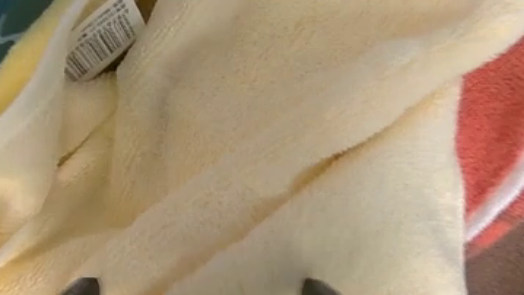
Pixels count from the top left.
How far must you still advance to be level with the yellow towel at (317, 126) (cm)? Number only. 2.4
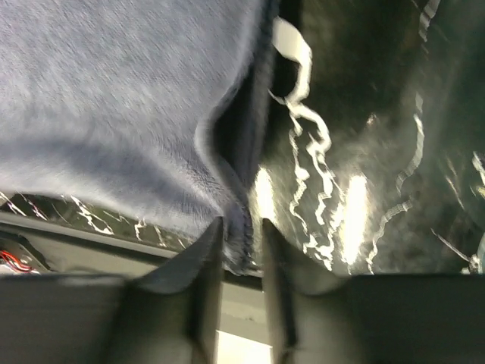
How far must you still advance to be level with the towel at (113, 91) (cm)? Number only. 5.7
